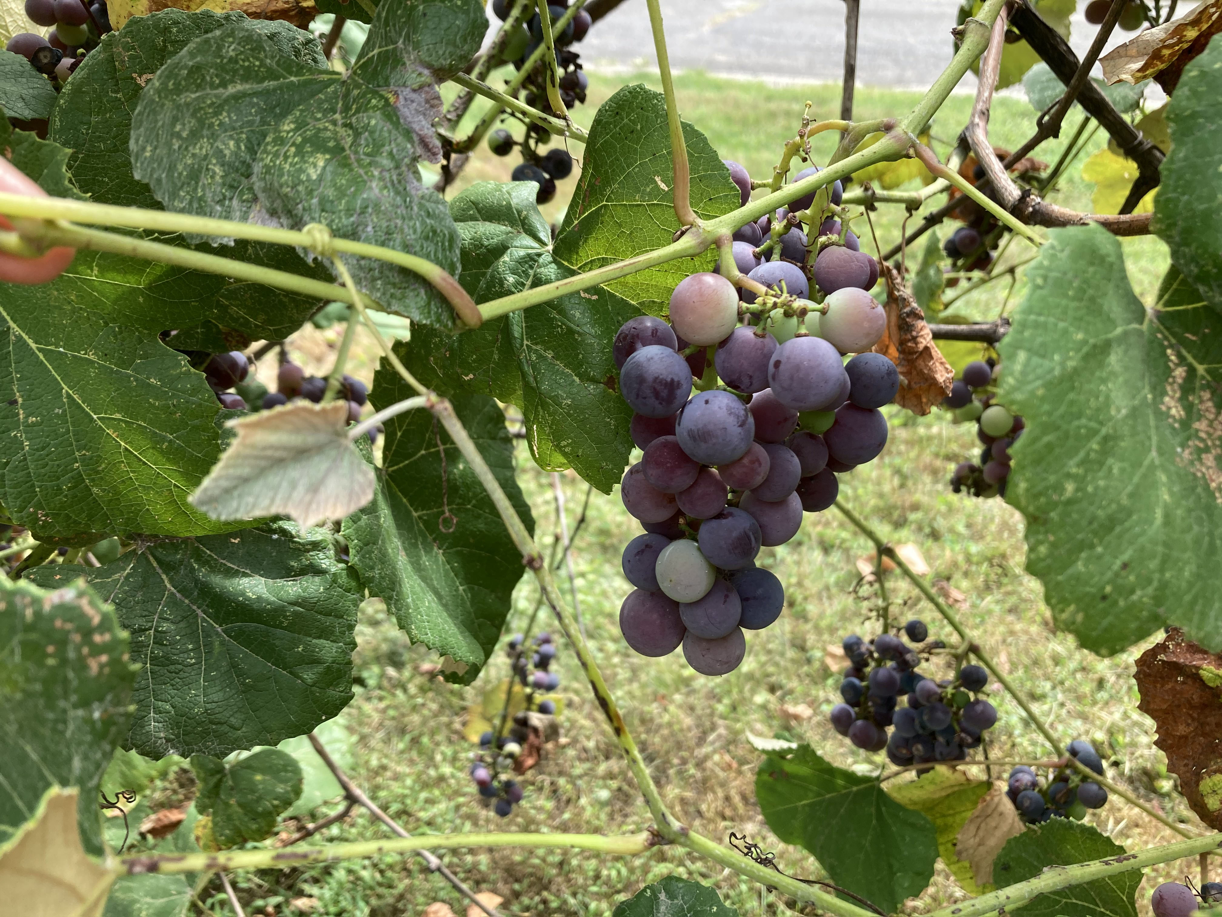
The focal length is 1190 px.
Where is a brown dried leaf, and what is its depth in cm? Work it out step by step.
Position in the image: (912, 350)
Endpoints: (885, 263), (929, 411)
Size in pixels = sqrt((929 - 885)**2 + (411 - 263)**2) = 154 px
Actual size ~ 4.6 cm
Distance from the camera = focal length * actual size / size in pixels = 1190 * 4.6 / 154 = 35.5 cm
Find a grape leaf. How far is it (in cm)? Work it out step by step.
Position in the image: (230, 635)
Endpoints: (29, 574), (355, 642)
Size in pixels = sqrt((355 - 29)**2 + (642 - 574)**2) = 333 px
Actual size ~ 9.0 cm
Distance from the camera = focal length * actual size / size in pixels = 1190 * 9.0 / 333 = 32.2 cm
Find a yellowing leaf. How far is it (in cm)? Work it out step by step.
Position in the image: (288, 467)
Endpoints: (191, 497), (359, 455)
Size in pixels = sqrt((359 - 191)**2 + (497 - 455)**2) = 173 px
Actual size ~ 3.2 cm
Distance from the camera = focal length * actual size / size in pixels = 1190 * 3.2 / 173 = 22.0 cm
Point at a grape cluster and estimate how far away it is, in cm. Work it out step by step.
Position in the image: (521, 720)
Endpoints: (489, 804), (545, 632)
Size in pixels = sqrt((545 - 489)**2 + (804 - 632)**2) = 181 px
Actual size ~ 10.4 cm
Distance from the camera = focal length * actual size / size in pixels = 1190 * 10.4 / 181 = 68.4 cm
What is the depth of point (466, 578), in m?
0.38
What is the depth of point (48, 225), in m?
0.22
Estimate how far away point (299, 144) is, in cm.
26.8
